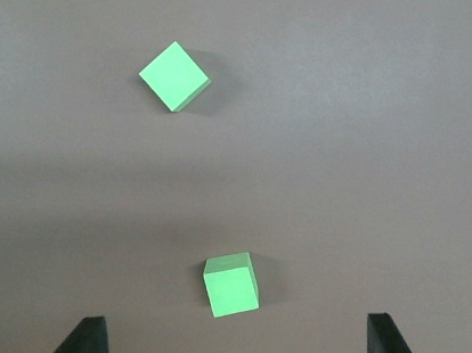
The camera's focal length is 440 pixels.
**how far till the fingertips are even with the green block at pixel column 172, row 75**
381 millimetres.

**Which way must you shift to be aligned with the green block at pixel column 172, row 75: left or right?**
Left.

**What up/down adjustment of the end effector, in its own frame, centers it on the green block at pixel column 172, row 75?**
118 millimetres up.

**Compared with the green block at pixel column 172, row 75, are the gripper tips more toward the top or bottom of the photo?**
Bottom.

